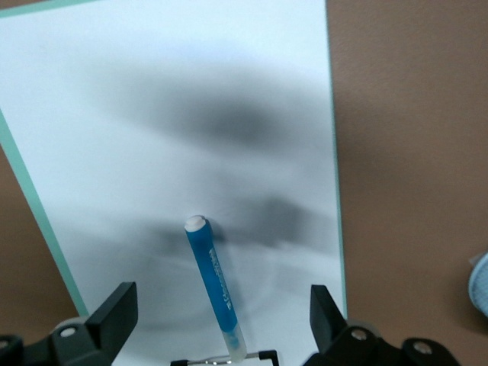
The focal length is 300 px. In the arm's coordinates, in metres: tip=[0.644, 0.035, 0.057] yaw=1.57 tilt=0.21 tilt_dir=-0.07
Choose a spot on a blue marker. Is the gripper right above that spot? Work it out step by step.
Blue marker: pixel (213, 277)
Where the gripper would land: (231, 239)
Gap right in the picture: about -0.014 m
Gap up in the picture: about -0.024 m
Picture right, in the arm's axes = (cos(yaw), sin(yaw)) = (cos(1.57), sin(1.57)) = (0.001, 1.000)
Picture up, in the arm's axes = (-sin(yaw), cos(yaw)) = (-1.000, 0.001)
Move = gap right * picture right + gap up * picture up = -0.014 * (0.001, 1.000) + (-0.024) * (-1.000, 0.001) = (0.024, -0.014) m
Target = tip + move = (0.644, 0.035) + (0.024, -0.014) = (0.668, 0.021) m
Length of the move = sqrt(0.024^2 + (-0.014)^2) = 0.028 m
Lined up (within 0.02 m)? 0.028 >= 0.02, so no
